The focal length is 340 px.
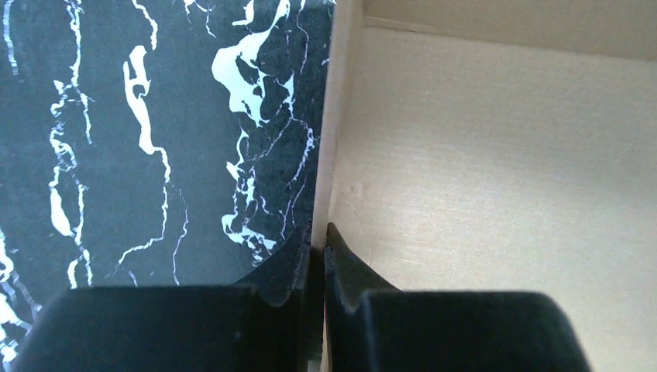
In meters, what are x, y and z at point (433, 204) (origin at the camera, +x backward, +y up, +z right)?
(-0.166, -0.008, 0.055)

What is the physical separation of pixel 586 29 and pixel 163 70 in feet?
0.638

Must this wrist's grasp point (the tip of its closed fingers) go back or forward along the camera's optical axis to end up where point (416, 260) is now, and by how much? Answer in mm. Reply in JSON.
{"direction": "forward", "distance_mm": 24}

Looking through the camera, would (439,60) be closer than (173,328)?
No

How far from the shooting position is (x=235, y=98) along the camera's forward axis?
163 mm

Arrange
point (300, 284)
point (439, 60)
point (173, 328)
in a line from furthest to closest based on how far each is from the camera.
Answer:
point (439, 60), point (300, 284), point (173, 328)

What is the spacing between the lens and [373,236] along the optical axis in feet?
0.567

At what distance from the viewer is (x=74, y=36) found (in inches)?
6.37

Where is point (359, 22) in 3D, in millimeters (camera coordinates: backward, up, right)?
(-150, 75, 17)

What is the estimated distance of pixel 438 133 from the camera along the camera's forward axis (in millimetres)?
158

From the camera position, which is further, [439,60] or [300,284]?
[439,60]

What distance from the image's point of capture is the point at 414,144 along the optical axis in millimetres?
160

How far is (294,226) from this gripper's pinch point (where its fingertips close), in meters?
0.030

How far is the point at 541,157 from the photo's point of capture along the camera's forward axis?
157mm

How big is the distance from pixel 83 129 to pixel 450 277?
0.207 metres

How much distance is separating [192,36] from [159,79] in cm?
2.7

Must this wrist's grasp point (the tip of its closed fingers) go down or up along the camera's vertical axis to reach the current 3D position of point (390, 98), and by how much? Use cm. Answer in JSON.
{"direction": "up", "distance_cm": 6.0}

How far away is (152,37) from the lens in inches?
6.27

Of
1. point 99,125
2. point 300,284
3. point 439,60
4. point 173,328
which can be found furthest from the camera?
point 99,125

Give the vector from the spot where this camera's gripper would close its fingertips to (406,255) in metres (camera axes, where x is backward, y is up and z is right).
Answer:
(-0.024, -0.017, 0.046)

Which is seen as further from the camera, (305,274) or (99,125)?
(99,125)

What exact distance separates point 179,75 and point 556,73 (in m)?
0.176

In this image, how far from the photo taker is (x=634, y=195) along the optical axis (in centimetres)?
15.7

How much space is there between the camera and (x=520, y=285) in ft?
0.563

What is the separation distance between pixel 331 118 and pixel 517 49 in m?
0.089

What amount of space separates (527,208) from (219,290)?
0.169m

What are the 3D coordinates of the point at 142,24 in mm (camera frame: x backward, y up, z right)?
(-158, 79, -86)
